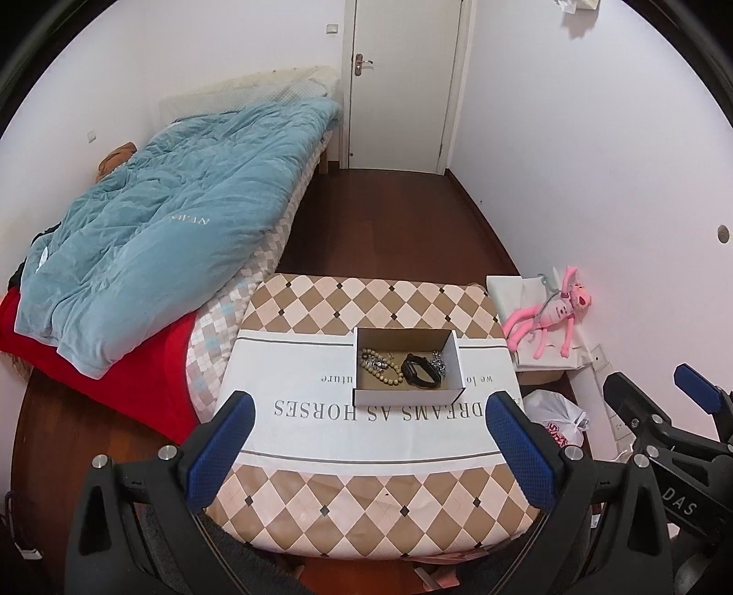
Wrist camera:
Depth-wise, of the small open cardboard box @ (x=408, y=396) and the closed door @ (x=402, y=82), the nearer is the small open cardboard box.
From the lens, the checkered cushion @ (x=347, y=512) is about 13.5 in away.
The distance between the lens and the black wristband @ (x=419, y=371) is 20.2 in.
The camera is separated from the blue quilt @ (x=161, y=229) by 18.5 in.
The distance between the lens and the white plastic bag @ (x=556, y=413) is 29.4 in.
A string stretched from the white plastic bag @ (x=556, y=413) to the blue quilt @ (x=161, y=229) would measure 48.6 in.
